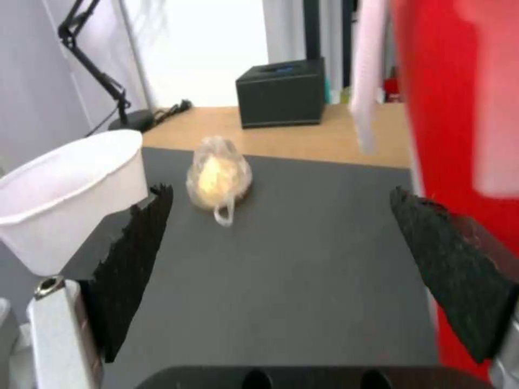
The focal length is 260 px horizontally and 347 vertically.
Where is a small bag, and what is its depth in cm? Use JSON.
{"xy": [219, 175], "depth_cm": 42.1}
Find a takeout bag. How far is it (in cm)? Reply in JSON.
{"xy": [460, 108], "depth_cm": 11.7}
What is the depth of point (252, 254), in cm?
35.3
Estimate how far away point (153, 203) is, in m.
0.11
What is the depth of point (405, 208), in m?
0.11
